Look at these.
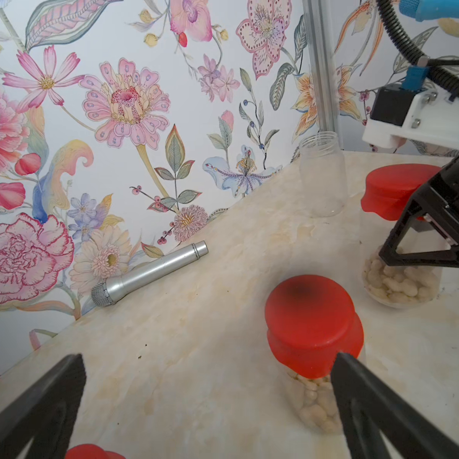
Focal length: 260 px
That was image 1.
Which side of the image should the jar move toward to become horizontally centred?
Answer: left
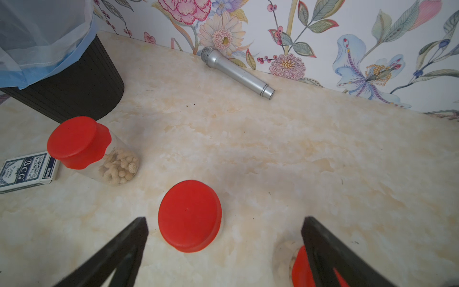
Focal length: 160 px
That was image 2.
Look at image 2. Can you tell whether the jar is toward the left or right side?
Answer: left
